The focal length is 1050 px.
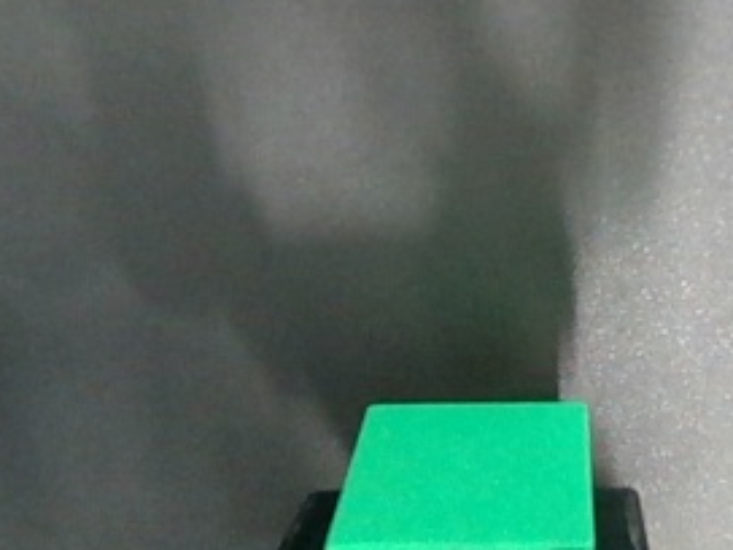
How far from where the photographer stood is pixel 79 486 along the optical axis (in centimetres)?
19.7

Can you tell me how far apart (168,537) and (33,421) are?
0.107 feet

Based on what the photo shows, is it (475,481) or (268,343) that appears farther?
(268,343)

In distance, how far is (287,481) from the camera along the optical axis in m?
0.192

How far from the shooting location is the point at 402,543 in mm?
138

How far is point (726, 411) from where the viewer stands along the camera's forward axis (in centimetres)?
17.6

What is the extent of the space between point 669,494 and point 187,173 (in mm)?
101

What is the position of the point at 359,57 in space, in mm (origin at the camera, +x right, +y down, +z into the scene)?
(-1, -32, 152)

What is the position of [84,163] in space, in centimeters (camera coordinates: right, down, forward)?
(-4.2, -1.7, 16.5)

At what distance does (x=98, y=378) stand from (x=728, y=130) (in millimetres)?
111

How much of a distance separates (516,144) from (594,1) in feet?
0.081

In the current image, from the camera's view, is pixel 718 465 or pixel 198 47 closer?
pixel 198 47

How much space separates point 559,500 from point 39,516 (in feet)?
0.339

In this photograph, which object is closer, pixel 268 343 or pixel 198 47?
pixel 198 47

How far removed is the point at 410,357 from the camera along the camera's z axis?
177 millimetres

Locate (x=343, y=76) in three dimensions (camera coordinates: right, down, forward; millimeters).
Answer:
(-3, -29, 154)

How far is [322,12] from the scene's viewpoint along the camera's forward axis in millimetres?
149

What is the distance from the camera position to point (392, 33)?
0.490 ft

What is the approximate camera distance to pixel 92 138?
0.163 m

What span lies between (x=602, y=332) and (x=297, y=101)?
0.203 ft

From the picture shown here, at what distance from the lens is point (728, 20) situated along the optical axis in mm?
142
